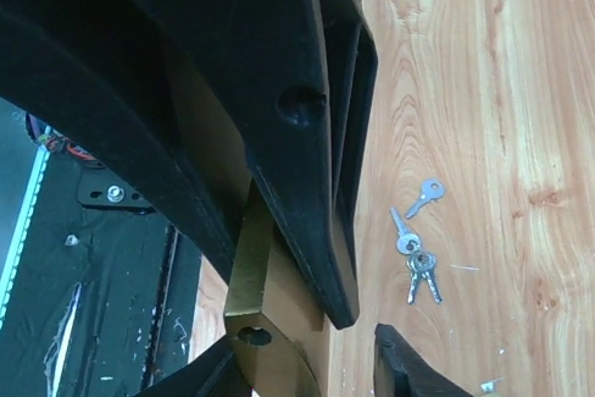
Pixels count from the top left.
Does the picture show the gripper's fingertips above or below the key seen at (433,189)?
Below.
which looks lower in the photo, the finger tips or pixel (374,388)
Pixel (374,388).
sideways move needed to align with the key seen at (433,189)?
Right 87 mm.
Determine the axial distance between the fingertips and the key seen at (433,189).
About 257 mm.
